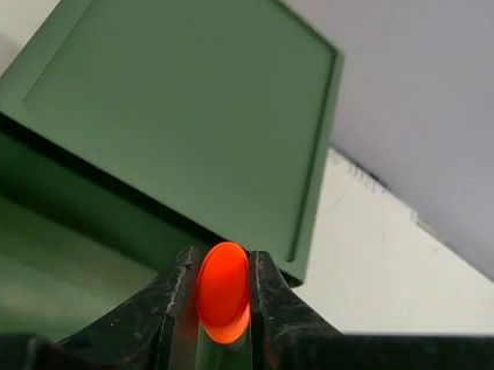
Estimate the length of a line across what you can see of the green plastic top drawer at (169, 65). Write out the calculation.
Actual size: about 18.0 cm
Endpoints: (57, 8), (326, 145)
Apparent size = sqrt((326 - 57)^2 + (145 - 8)^2) = 302 px
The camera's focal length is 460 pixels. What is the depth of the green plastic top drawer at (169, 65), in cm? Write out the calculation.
Distance from the camera = focal length * actual size / apparent size = 460 * 18.0 / 302 = 27.4 cm
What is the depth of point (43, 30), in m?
0.215
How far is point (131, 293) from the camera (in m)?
0.277
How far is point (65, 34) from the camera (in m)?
0.220
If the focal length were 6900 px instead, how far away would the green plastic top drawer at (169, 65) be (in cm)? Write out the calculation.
Distance from the camera = focal length * actual size / apparent size = 6900 * 18.0 / 302 = 411.3 cm
